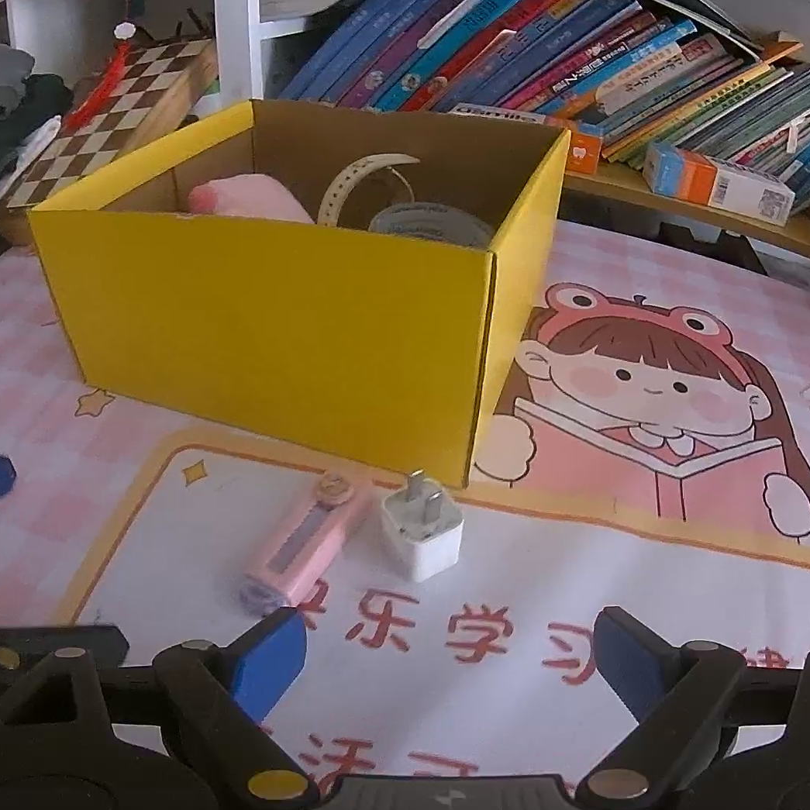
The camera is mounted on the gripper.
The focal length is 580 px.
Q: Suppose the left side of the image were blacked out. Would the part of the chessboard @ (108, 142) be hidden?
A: yes
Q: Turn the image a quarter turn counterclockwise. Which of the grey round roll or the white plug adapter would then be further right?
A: the white plug adapter
